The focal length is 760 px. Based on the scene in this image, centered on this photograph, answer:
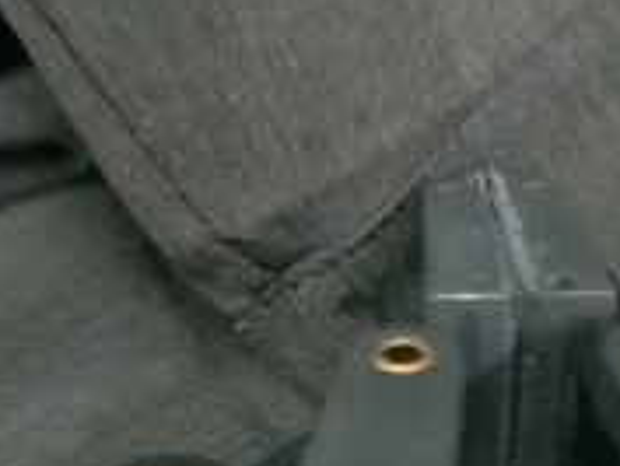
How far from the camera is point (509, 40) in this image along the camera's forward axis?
141mm

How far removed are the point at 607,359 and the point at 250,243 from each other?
0.057 m

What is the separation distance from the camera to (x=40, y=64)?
0.111 metres

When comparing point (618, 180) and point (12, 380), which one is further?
point (618, 180)

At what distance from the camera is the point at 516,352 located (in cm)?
7.8

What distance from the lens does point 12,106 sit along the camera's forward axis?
0.399 feet

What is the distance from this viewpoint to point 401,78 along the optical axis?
0.421 ft

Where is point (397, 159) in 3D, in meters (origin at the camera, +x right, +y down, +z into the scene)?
(0.015, -0.012, 0.123)

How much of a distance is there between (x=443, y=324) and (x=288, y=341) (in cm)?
3.6

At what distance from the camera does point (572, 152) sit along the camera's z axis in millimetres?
136

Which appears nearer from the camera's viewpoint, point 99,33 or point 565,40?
point 99,33

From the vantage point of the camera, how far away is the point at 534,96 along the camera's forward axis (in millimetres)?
135

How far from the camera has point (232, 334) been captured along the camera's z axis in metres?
0.114

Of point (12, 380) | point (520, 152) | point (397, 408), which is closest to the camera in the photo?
point (397, 408)

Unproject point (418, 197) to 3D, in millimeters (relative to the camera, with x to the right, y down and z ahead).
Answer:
(18, -6, 122)

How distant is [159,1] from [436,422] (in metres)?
0.078

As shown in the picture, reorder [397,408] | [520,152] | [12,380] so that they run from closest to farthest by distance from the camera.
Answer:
[397,408]
[12,380]
[520,152]

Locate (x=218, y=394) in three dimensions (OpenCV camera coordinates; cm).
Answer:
(-1.2, 2.2, 10.7)

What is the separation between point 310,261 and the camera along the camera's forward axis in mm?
113

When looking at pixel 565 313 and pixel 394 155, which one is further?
pixel 394 155

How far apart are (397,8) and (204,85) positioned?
39mm

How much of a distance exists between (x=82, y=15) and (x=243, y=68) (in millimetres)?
24
